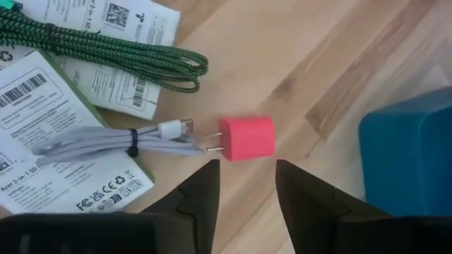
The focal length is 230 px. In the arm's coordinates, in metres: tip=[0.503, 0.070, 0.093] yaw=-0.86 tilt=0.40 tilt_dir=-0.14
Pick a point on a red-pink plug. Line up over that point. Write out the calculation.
Red-pink plug: at (246, 137)
Going straight down, the gripper lands at: (204, 138)
Gap right in the image ≈ 0.026 m
Gap up in the image ≈ 0.004 m
Image right, in the arm's axes = (cos(yaw), sin(yaw)) = (cos(-0.86), sin(-0.86)) = (0.652, -0.758)
Image up, in the arm's axes = (-sin(yaw), cos(yaw)) = (0.758, 0.652)
Move = gap right * image right + gap up * image up = 0.026 * (0.652, -0.758) + 0.004 * (0.758, 0.652) = (0.020, -0.017) m
New position = tip + move = (0.503, 0.070) + (0.020, -0.017) = (0.523, 0.053) m
Distance to move = sqrt(0.020^2 + (-0.017)^2) = 0.026 m
Lined up already (within 0.02 m)? 0.026 >= 0.02, so no
